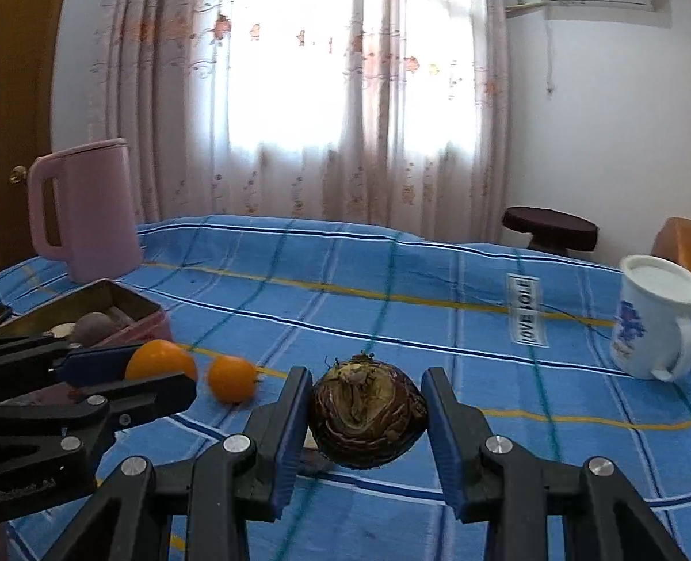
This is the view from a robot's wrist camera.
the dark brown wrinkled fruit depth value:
4.0 inches
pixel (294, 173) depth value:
52.4 inches
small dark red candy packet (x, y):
Small dark red candy packet not found
